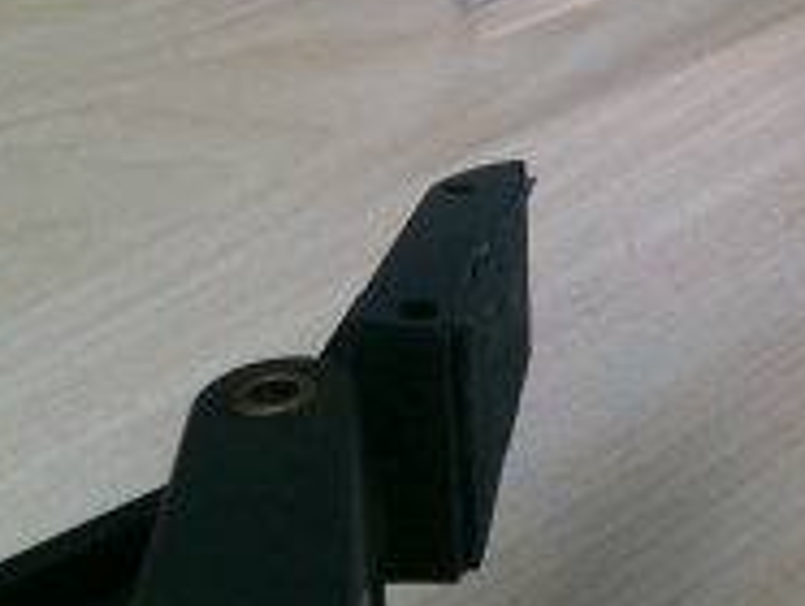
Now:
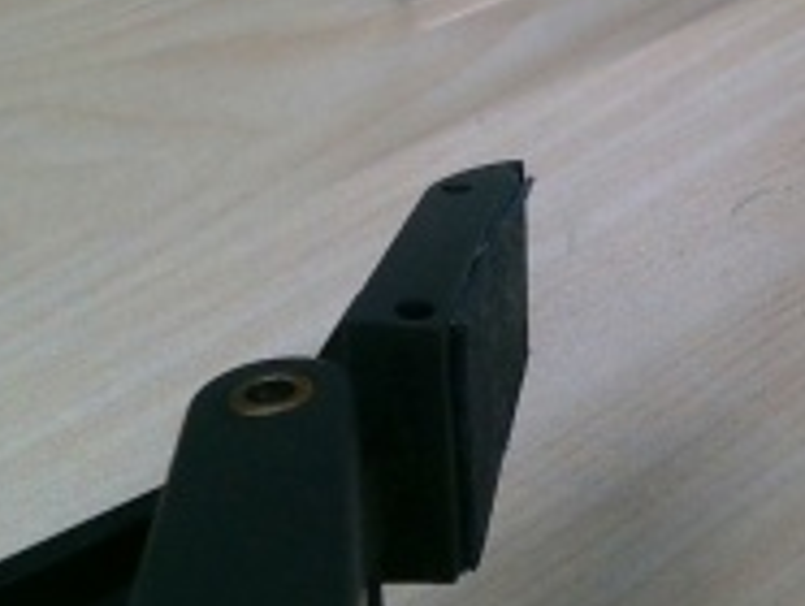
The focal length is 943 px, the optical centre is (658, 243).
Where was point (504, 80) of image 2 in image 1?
[565, 89]
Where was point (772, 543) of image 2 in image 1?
out of view
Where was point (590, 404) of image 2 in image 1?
[652, 406]
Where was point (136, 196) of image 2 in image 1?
[212, 193]
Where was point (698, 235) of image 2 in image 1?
[755, 245]
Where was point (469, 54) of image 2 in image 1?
[531, 63]
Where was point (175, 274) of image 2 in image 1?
[250, 270]
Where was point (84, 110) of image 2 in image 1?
[161, 108]
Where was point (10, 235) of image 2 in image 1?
[92, 228]
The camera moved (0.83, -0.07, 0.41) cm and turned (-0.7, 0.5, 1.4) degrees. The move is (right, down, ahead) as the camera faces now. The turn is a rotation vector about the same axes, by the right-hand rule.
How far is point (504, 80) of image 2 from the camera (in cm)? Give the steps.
Same point in image 1: (565, 89)
Lens distortion: small
Corrected for the turn = (565, 89) rotated by (0.7, -0.5, -1.4) degrees = (553, 79)
Disparity in x = 553 - 504 = 49 px
Pixels from centre = 553 - 658 = -105 px
Depth = (focal length × move right - pixels from centre × move ahead) / disparity = (943 × 0.83 - (-105) × 0.41) / 49 = (782.69 - (-43.05)) / 49 = 825.74 / 49 = 16.9 cm
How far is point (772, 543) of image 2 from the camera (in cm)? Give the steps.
Same point in image 1: out of view, so can't triangulate
Estimated depth ≈ 13.1 cm
